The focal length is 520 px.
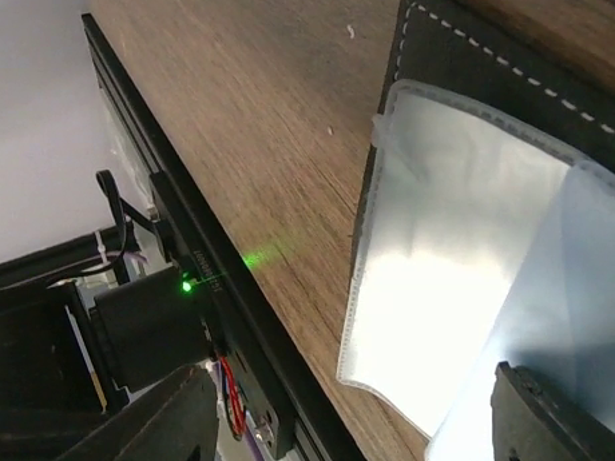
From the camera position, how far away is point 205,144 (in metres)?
0.245

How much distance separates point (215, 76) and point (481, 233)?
0.144 m

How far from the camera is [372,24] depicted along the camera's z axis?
101 millimetres

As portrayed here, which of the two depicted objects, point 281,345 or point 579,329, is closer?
point 579,329

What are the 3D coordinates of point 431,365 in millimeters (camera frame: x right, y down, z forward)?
(27, 29, 113)

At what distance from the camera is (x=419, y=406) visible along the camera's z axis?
126 millimetres

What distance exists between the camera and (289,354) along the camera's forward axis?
0.264 m

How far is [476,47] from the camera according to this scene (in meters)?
0.075

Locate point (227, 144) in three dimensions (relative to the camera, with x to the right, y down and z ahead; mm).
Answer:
(-32, -35, 216)

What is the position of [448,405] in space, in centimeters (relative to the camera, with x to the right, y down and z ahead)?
(3.1, 3.8, 11.4)

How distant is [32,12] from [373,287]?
1.542 feet

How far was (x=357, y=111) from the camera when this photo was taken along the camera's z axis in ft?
0.386

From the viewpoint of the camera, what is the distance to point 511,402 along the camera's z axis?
8.5cm

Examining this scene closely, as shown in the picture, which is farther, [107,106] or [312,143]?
[107,106]

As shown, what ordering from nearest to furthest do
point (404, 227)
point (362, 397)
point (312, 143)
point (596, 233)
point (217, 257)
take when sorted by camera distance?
1. point (596, 233)
2. point (404, 227)
3. point (312, 143)
4. point (362, 397)
5. point (217, 257)

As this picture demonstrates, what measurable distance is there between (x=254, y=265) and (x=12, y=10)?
0.364 meters

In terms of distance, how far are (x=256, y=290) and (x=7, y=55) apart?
0.356 m

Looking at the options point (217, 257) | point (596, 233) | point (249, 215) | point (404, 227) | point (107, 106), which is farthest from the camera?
point (107, 106)

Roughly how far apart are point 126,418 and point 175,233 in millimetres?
282

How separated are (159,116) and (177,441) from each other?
10.38 inches

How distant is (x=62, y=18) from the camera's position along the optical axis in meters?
0.472

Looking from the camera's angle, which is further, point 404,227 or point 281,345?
point 281,345

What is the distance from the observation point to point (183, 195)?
33.1 centimetres
